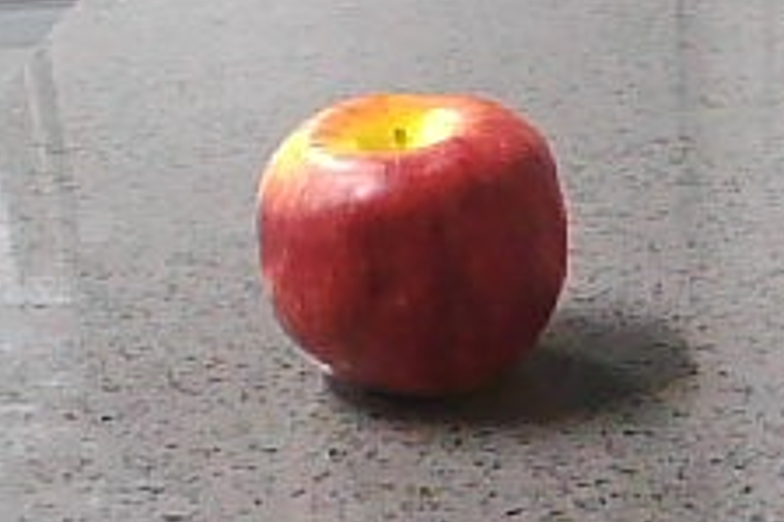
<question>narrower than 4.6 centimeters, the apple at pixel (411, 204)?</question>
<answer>no</answer>
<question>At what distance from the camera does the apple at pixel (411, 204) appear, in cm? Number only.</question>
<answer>37.2</answer>
